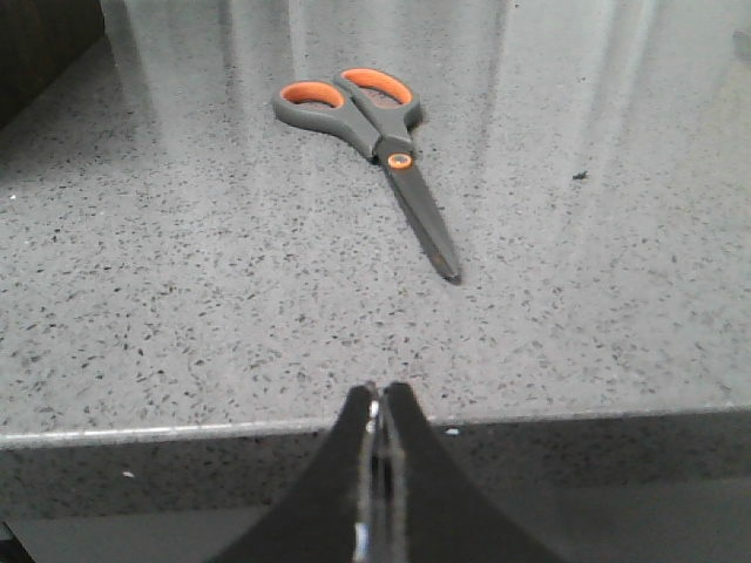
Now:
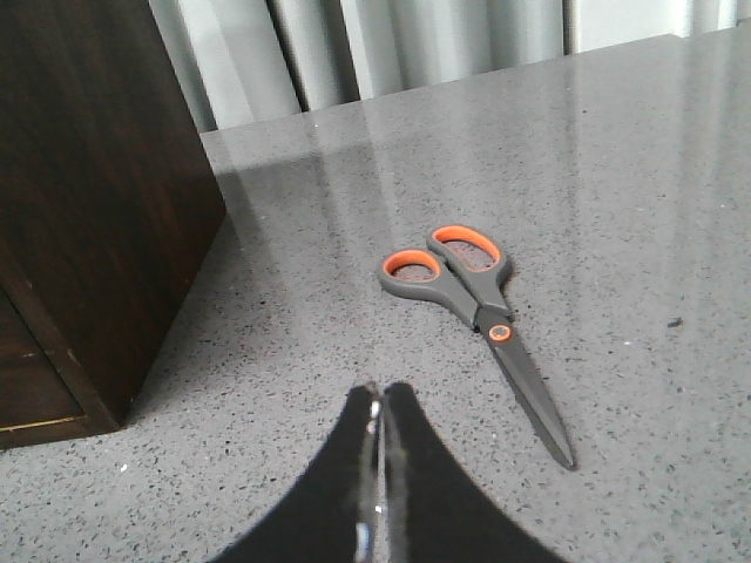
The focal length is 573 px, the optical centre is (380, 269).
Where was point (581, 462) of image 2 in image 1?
[466, 279]
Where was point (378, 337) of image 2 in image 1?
[263, 157]
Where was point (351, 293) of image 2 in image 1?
[238, 117]
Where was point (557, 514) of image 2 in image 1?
[433, 319]
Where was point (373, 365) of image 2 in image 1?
[252, 180]
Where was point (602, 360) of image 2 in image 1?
[502, 199]
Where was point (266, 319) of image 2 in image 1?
[132, 128]
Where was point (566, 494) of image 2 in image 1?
[445, 304]
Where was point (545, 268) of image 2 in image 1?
[456, 120]
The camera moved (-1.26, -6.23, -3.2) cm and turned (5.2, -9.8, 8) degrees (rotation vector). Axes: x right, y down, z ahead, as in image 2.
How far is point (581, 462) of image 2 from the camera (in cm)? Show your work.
In image 1: (466, 279)
Lens distortion: small
Corrected for the turn = (466, 279) rotated by (-5.2, 9.8, -8) degrees = (575, 313)
Shift in y = 313 - 462 = -149 px
Pixels from centre = 313 - 269 = 44 px
Depth = (focal length * move down - pixels from centre * move ahead) / shift = (573 * (-6.23) - 44 * (-3.2)) / (-149) = (-3569.79 - (-140.8)) / (-149) = -3428.99 / (-149) = 23.0 cm
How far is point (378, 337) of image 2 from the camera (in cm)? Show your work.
In image 1: (263, 157)
Lens distortion: small
Corrected for the turn = (263, 157) rotated by (-5.2, 9.8, -8) degrees = (353, 222)
Shift in y = 222 - 337 = -115 px
Pixels from centre = 222 - 269 = -47 px
Depth = (focal length * move down - pixels from centre * move ahead) / shift = (573 * (-6.23) - (-47) * (-3.2)) / (-115) = (-3569.79 - 150.4) / (-115) = -3720.19 / (-115) = 32.3 cm
